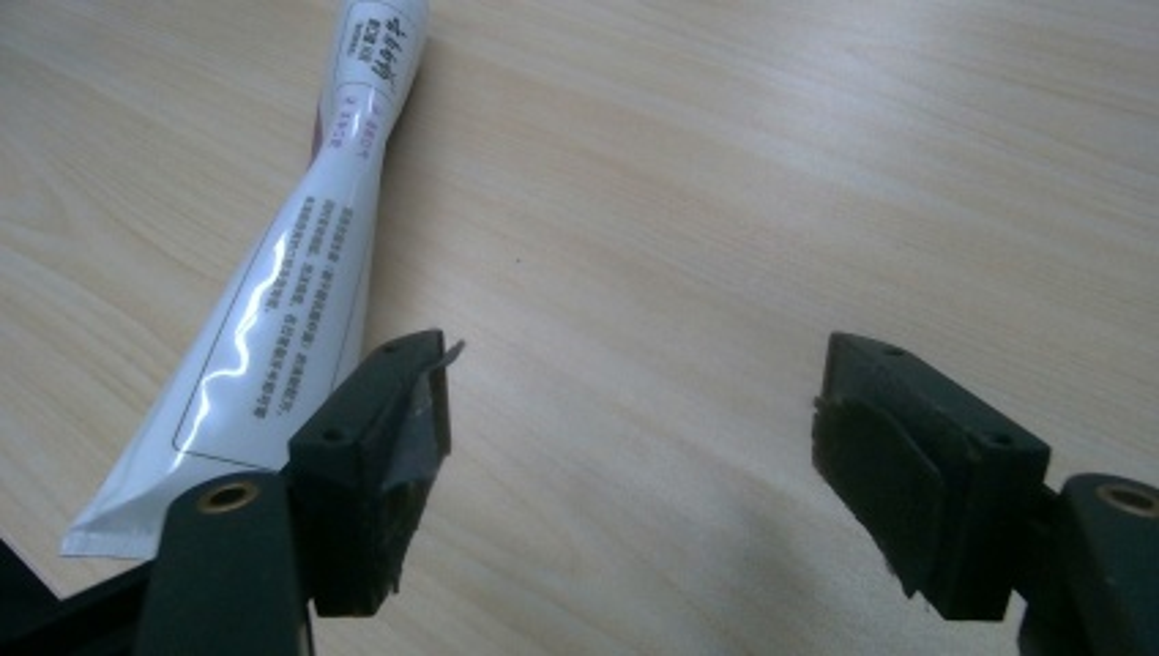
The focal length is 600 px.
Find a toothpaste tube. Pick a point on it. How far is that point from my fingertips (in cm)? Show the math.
Where the fingertips would meet: at (625, 362), depth ≈ 11.2 cm
Toothpaste tube: at (274, 351), depth ≈ 12.2 cm
Ahead = object depth − fingertip depth = 12.2 − 11.2 = 1.0 cm
Right of the fingertips ≈ -7.2 cm
Down from the fingertips ≈ -0.2 cm
Straight-line distance = √(ahead² + right² + down²) = √(1.0² + (-7.2)² + (-0.2)²) = 7.3 cm
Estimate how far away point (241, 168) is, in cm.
19.8
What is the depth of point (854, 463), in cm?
8.7
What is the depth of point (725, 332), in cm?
15.1
